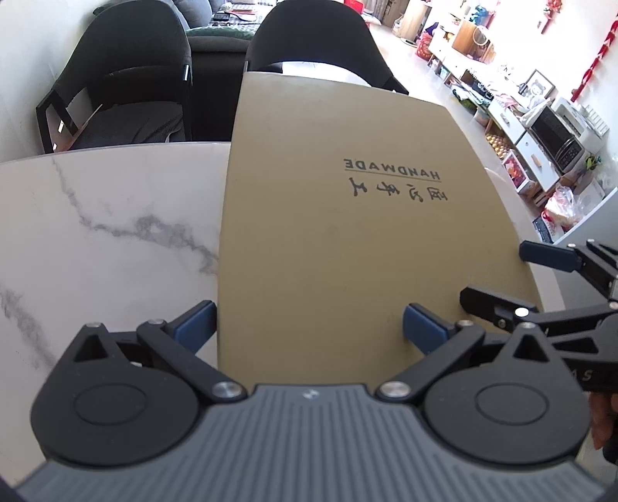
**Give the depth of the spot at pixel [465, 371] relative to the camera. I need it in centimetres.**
around 6.3 cm

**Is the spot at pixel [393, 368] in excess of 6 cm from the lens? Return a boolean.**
true

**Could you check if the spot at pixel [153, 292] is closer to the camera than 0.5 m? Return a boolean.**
true

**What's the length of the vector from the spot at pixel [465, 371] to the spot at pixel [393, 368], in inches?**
around 3.1 in

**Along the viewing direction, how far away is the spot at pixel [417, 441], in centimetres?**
around 4.4 cm

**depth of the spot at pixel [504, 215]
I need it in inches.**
around 8.8 in

